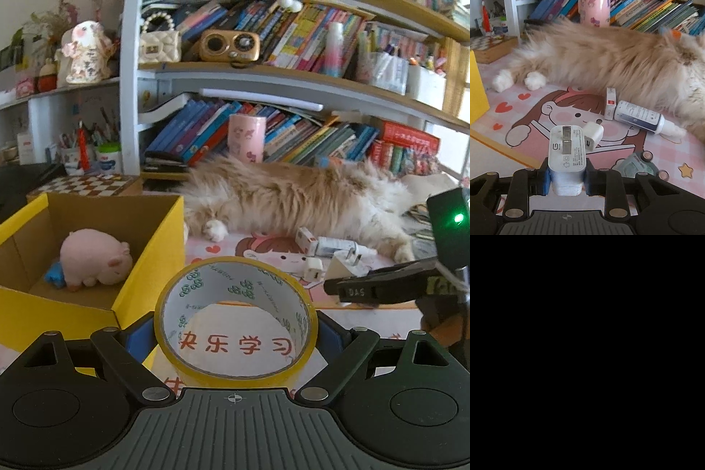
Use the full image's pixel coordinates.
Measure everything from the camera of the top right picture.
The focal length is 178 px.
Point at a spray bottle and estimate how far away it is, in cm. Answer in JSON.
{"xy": [641, 117], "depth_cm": 24.2}
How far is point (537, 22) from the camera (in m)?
0.552
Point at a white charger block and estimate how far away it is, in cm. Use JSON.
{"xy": [567, 151], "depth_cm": 10.8}
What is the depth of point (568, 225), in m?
0.050
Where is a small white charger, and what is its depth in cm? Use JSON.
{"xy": [592, 136], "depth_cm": 22.0}
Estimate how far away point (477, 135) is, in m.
0.258
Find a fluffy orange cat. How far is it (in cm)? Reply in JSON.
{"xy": [619, 61], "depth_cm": 27.6}
